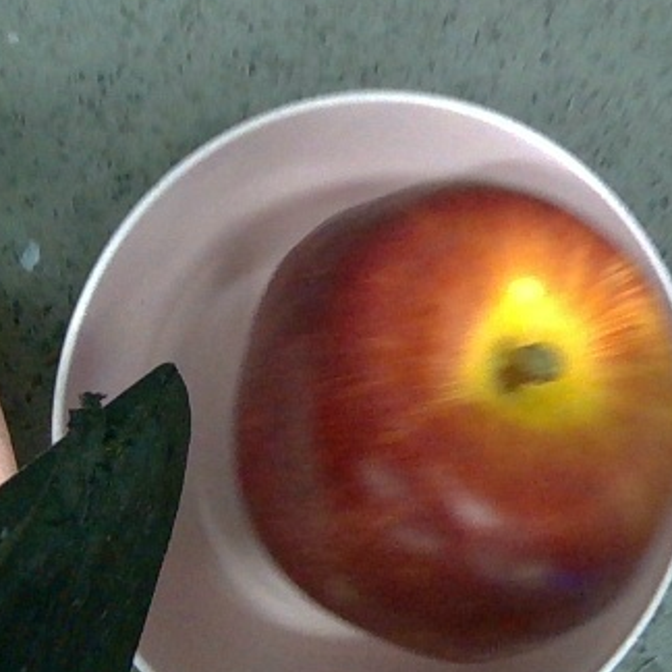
**Question:** What would you say the width of the apple is?
**Answer:** 7.1cm.

**Question:** What's the range from the camera to the apple?
**Answer:** 11.6cm.

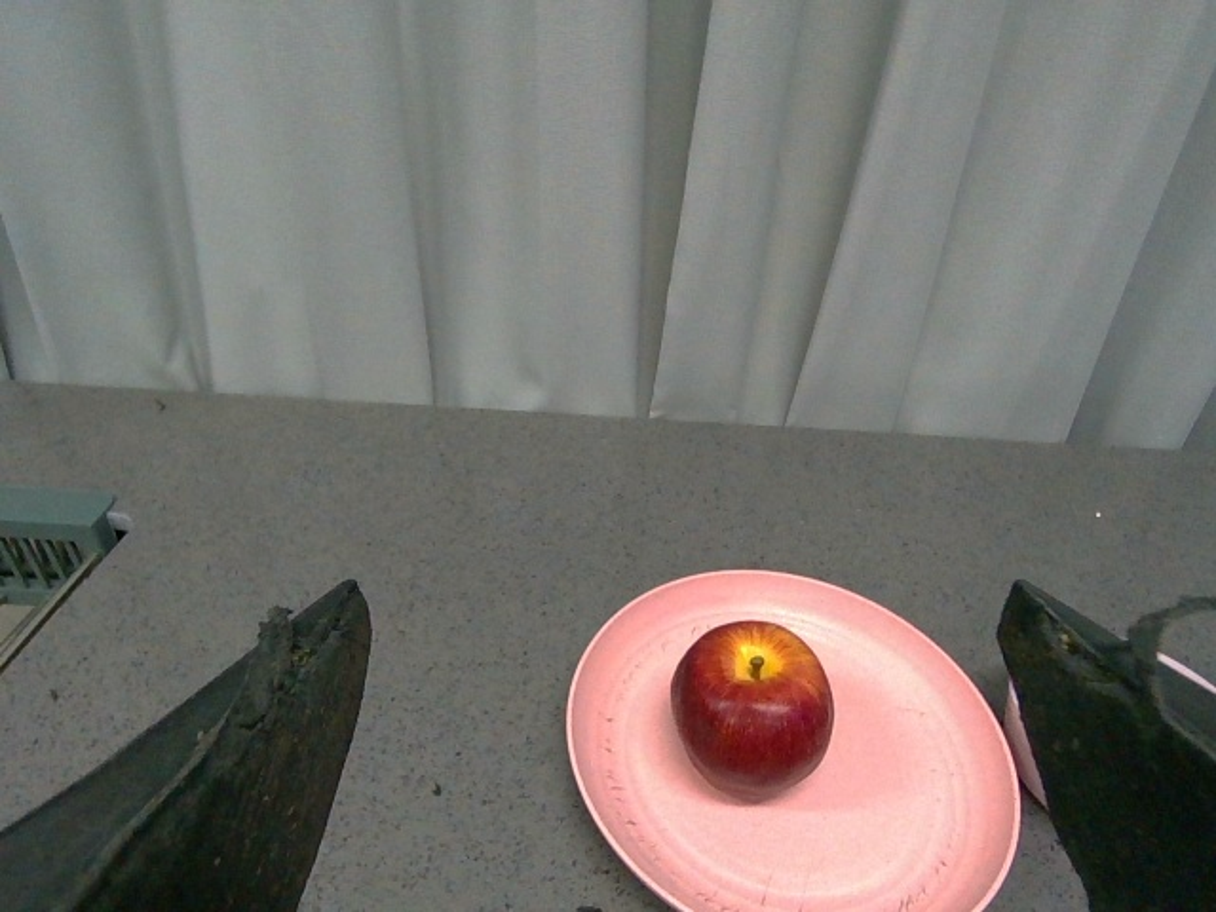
**Question:** What's the range from the camera to the plate?
**Answer:** 37.4cm.

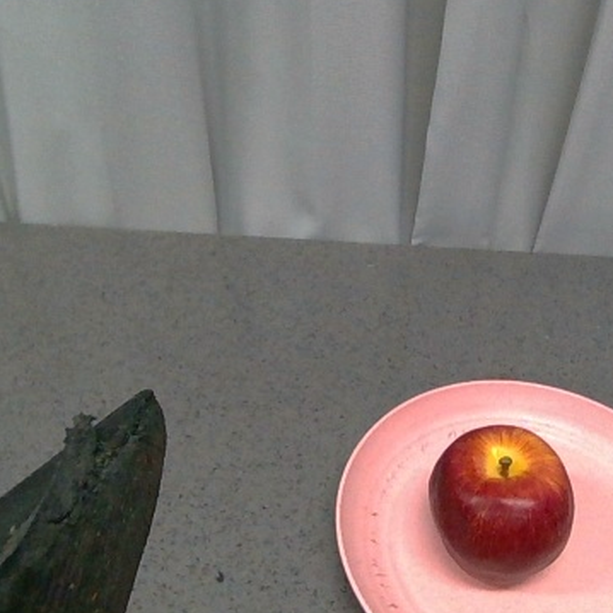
**Question:** What's the range from the camera to the apple?
**Answer:** 34.5cm.

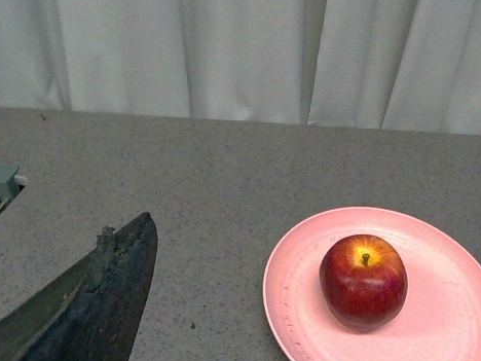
**Question:** What's the range from the camera to the apple?
**Answer:** 35.1cm.

